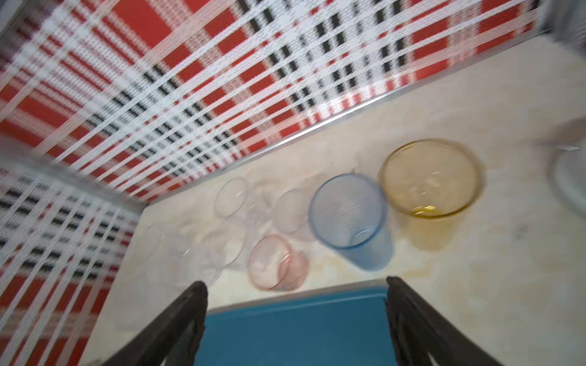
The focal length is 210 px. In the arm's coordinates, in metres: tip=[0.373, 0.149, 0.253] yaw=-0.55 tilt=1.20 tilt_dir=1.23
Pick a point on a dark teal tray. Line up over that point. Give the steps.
Dark teal tray: at (330, 329)
Going straight down, the gripper lands at: (385, 337)
Offset right in the picture: about -0.070 m
Offset up in the picture: about 0.010 m
Picture right, in the arm's axes = (cos(yaw), sin(yaw)) = (cos(-0.55), sin(-0.55)) = (0.853, -0.523)
Picture up, in the arm's axes = (-sin(yaw), cos(yaw)) = (0.523, 0.853)
Move = offset right * picture right + offset up * picture up = -0.070 * (0.853, -0.523) + 0.010 * (0.523, 0.853) = (-0.054, 0.045) m
Target = tip + move = (0.373, 0.149) + (-0.054, 0.045) = (0.319, 0.194) m
Length of the move = sqrt((-0.054)^2 + 0.045^2) = 0.070 m
Lined up already (within 0.02 m)? 0.070 >= 0.02, so no
